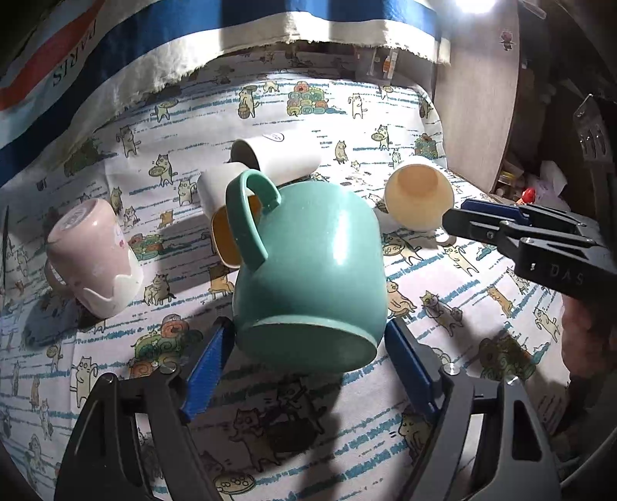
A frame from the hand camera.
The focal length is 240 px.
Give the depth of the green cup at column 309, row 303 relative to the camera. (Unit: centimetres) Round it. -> 9 cm
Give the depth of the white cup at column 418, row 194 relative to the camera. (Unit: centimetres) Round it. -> 23 cm
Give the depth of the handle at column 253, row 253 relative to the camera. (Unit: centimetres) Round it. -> 10 cm
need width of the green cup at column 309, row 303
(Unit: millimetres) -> 70 mm
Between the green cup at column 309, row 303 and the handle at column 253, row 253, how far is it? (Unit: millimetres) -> 33 mm
